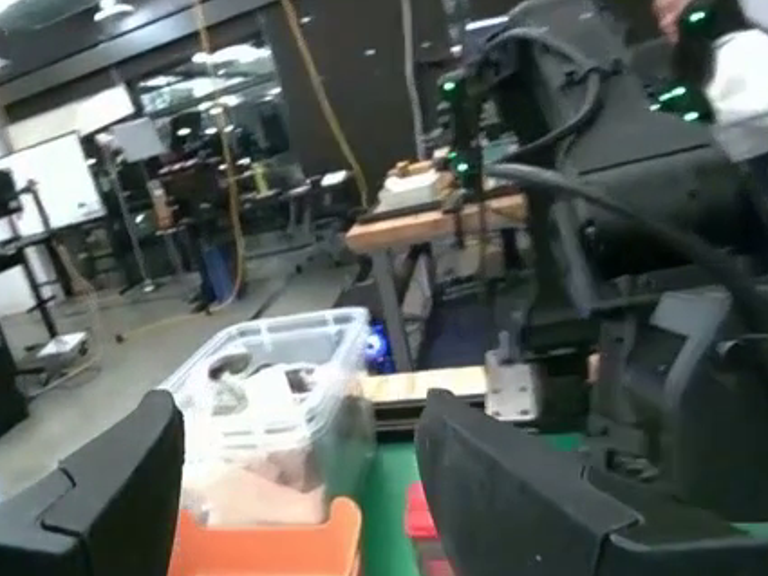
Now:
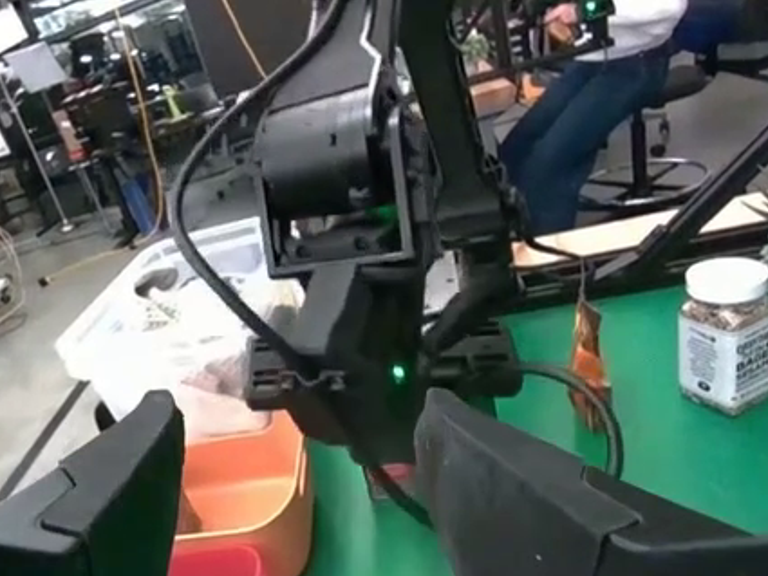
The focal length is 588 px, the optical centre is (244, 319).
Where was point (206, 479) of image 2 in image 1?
[256, 569]
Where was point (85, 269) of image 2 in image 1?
[161, 330]
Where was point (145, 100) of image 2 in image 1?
[234, 175]
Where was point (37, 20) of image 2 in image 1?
[144, 96]
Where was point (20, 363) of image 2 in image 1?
[89, 416]
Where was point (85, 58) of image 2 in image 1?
[183, 131]
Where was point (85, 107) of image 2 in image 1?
[178, 178]
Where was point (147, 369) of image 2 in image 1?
[213, 451]
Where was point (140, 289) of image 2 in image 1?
[213, 372]
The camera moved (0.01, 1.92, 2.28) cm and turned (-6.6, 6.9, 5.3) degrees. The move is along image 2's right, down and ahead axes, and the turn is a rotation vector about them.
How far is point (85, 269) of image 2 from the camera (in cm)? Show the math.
In image 1: (161, 330)
Lens distortion: small
With the camera's turn undone = (161, 330) rotated by (6.6, -6.9, -5.3) degrees = (85, 273)
Shift in y = 273 − 269 = 4 px, too small to triangulate
Depth ≈ 478.3 cm
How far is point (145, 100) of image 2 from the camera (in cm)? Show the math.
In image 1: (234, 175)
Lens distortion: small
With the camera's turn undone = (234, 175) rotated by (6.6, -6.9, -5.3) degrees = (144, 104)
Shift in y = 104 − 100 = 4 px, too small to triangulate
Depth ≈ 453.0 cm
